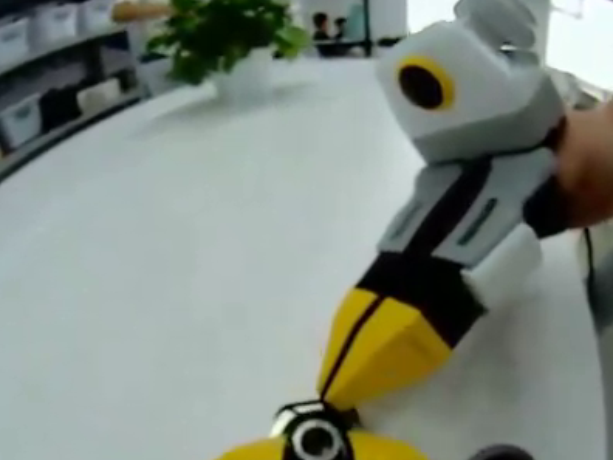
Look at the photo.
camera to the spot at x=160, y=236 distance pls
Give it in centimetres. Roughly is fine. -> 27 centimetres
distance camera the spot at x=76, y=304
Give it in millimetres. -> 209 millimetres
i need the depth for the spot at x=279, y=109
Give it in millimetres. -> 620 millimetres
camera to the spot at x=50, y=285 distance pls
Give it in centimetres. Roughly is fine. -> 23 centimetres
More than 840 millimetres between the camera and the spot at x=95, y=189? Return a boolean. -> false
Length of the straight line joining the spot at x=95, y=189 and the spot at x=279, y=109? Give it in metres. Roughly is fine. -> 0.37 metres
